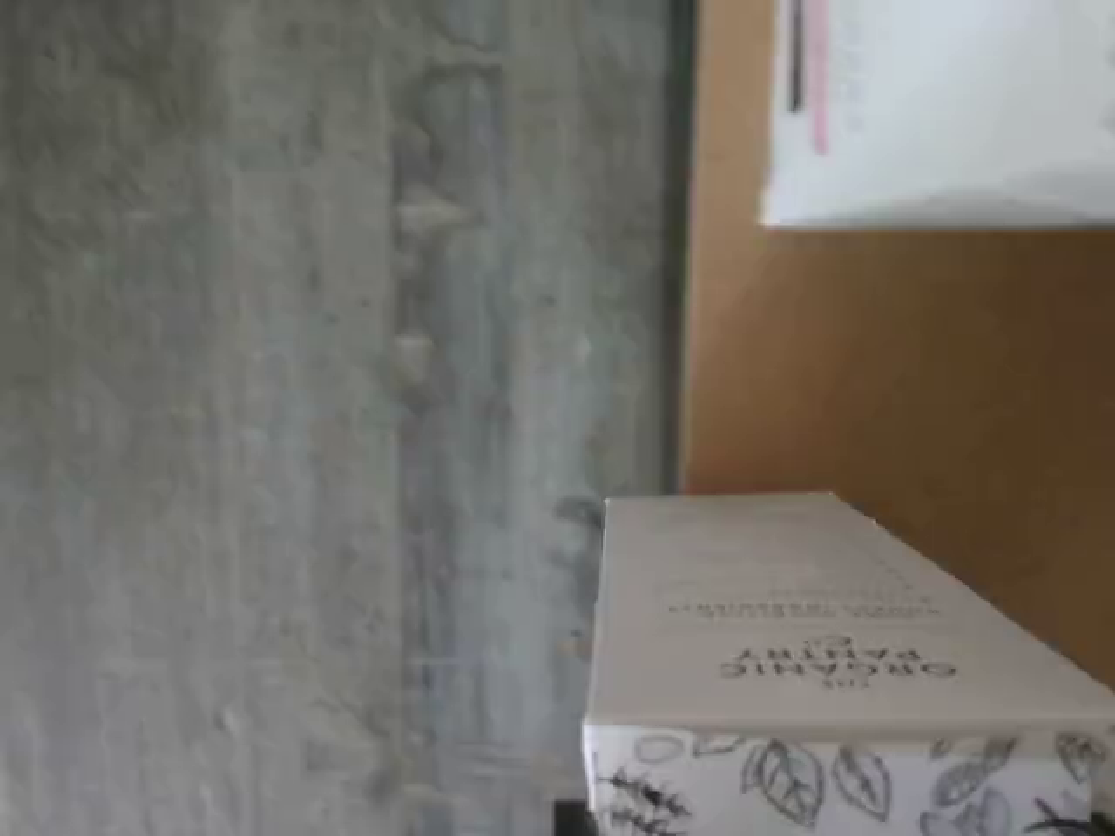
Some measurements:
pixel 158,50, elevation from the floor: 0 mm
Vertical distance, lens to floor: 372 mm
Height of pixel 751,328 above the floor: 72 mm
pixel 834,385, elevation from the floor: 74 mm
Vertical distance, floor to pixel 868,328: 75 mm
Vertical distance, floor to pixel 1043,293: 79 mm
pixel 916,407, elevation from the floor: 76 mm
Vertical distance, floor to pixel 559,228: 0 mm
